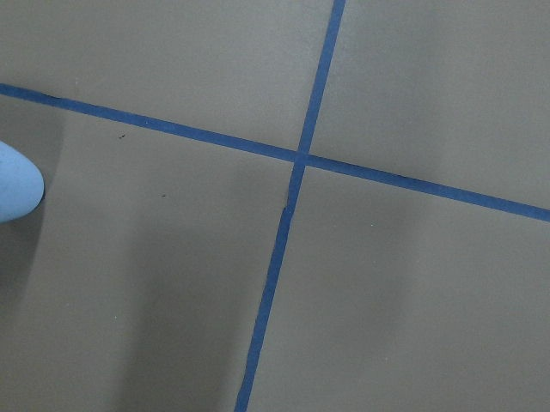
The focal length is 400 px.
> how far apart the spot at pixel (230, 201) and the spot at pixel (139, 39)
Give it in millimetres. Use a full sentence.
The direct distance between the spot at pixel (230, 201) and the spot at pixel (139, 39) works out to 170mm.
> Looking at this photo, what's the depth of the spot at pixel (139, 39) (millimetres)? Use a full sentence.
Measured from the camera, the spot at pixel (139, 39) is 360mm away.
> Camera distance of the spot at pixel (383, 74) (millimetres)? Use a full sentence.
From the lens, the spot at pixel (383, 74) is about 353mm away.
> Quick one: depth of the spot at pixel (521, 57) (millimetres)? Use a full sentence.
Measured from the camera, the spot at pixel (521, 57) is 351mm away.
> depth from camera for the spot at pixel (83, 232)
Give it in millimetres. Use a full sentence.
The distance between the lens and the spot at pixel (83, 232) is 348mm.
